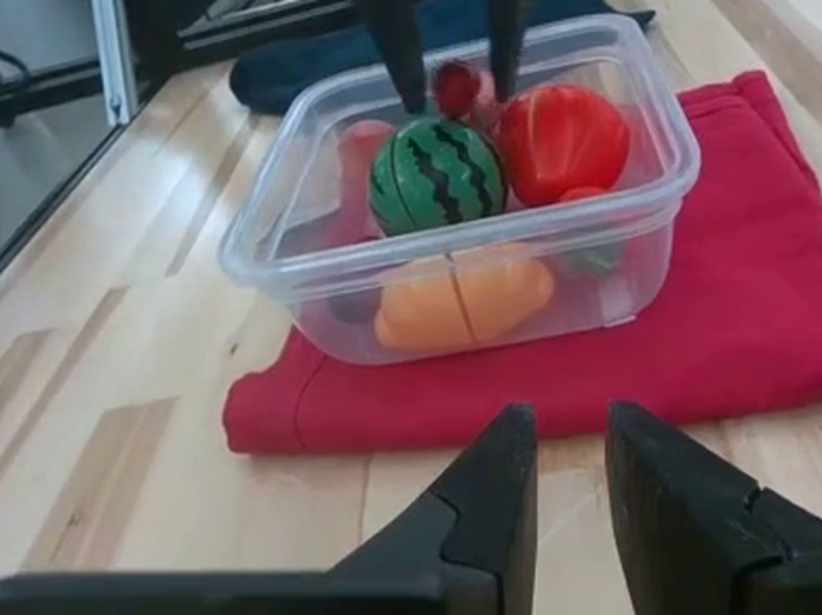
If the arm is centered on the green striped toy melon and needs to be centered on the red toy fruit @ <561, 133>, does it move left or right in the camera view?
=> right
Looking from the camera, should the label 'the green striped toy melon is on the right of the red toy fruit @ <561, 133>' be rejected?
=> yes
